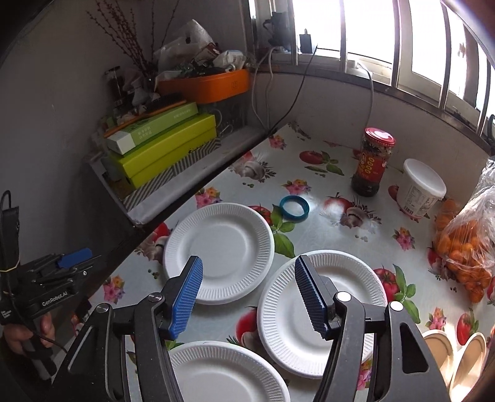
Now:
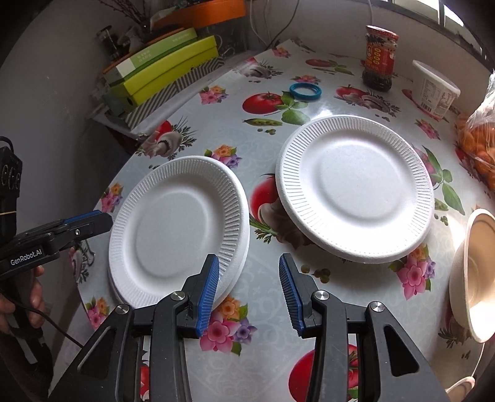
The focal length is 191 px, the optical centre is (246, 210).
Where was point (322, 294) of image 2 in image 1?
on the gripper
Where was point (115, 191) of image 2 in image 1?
[116, 283]
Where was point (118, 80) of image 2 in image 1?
[118, 154]
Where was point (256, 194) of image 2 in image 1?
[241, 323]
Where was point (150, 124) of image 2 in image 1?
[147, 212]
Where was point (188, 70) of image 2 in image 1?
[185, 153]
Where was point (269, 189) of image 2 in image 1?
[251, 320]
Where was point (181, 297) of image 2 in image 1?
on the gripper
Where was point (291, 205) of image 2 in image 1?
[266, 340]
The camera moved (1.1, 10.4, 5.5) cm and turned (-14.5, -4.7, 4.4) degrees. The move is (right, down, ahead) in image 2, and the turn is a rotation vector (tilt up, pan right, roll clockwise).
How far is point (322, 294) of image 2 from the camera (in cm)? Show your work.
Same point in image 1: it moves with the camera, so can't triangulate
Depth ≈ 7.7 cm
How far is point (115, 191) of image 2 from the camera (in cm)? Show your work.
Same point in image 1: (116, 283)
Lens distortion: too large to triangulate
Depth ≈ 24.9 cm
